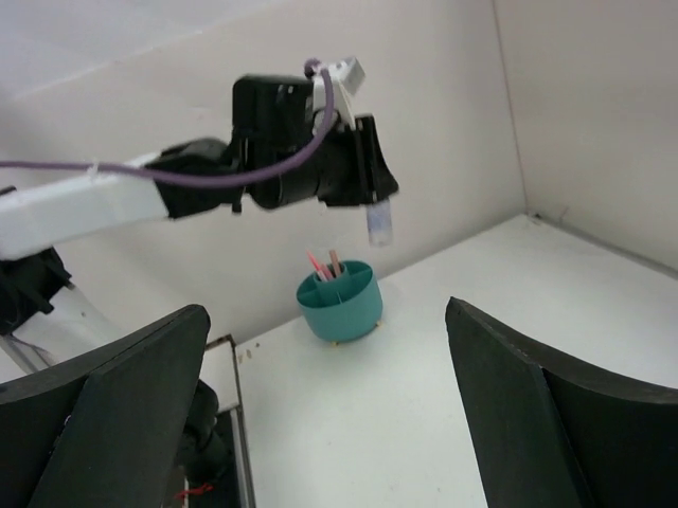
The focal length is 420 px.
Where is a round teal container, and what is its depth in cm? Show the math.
Location: (342, 307)
Opposite edges: (305, 318), (378, 289)
Apparent span = sqrt((378 - 305)**2 + (318 - 289)**2) = 79 px
Actual span ~ 13.7 cm
Depth = focal length * actual span / apparent span = 420 * 13.7 / 79 = 72.8 cm
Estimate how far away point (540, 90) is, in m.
0.784
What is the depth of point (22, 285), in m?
0.414
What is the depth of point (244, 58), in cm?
71.2
